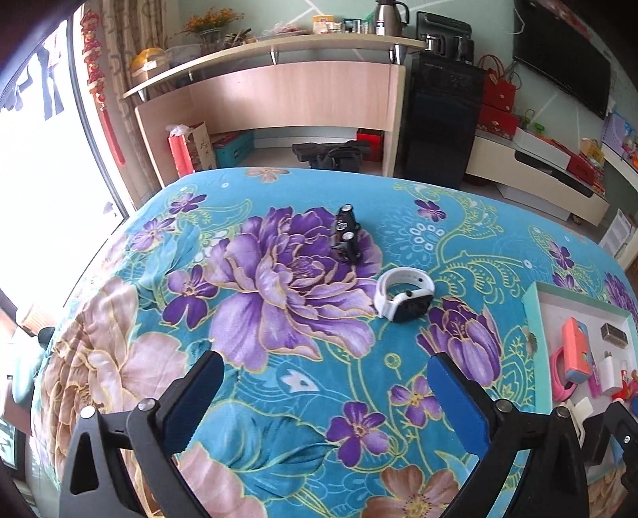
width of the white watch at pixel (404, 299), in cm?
About 5.0 cm across.
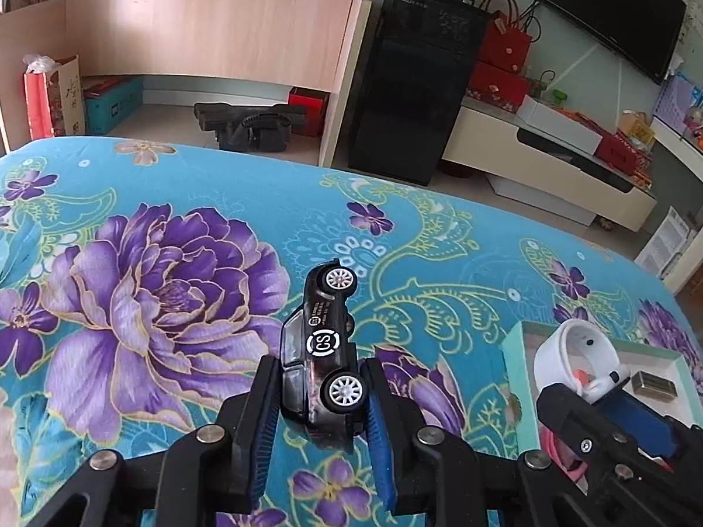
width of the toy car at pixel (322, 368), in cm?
About 2.6 cm across.
